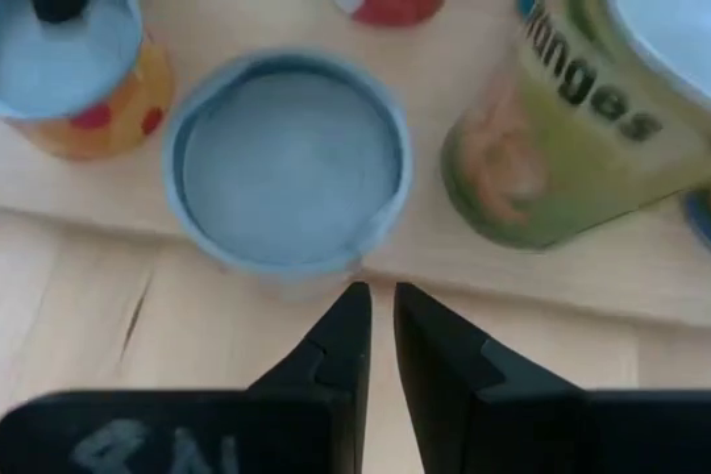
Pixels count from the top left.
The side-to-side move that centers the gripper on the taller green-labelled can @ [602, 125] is 1.8 inches to the right.
